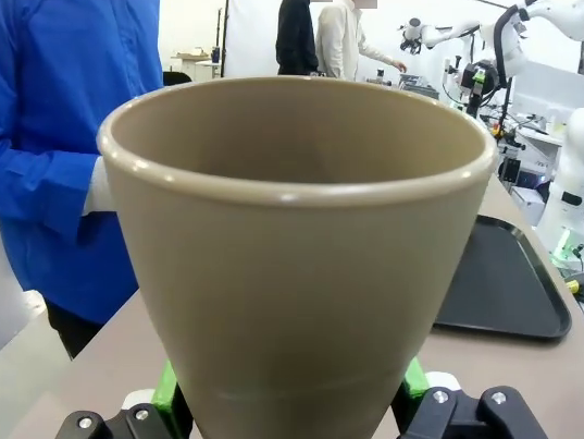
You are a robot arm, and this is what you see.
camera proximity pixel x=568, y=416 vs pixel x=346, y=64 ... pixel x=568, y=416
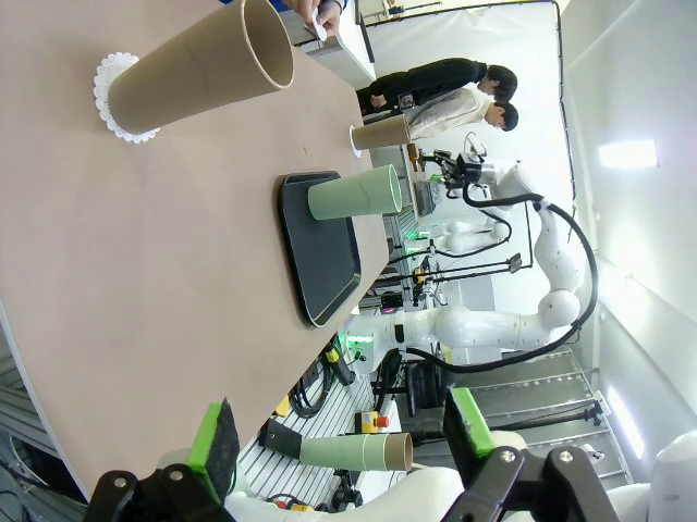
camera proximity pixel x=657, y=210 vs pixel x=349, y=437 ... pixel x=349, y=437
